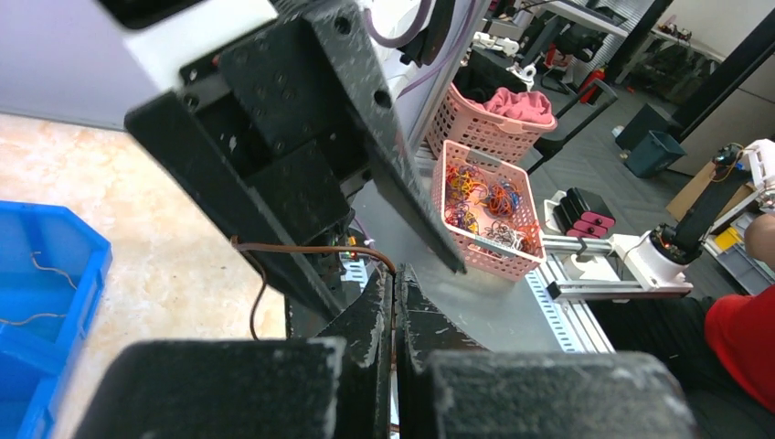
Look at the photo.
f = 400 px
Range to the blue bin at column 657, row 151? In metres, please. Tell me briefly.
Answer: I'd say 3.49 m.
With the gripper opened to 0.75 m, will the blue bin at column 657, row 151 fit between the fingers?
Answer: yes
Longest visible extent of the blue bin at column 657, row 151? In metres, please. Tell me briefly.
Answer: It's about 0.48 m long.
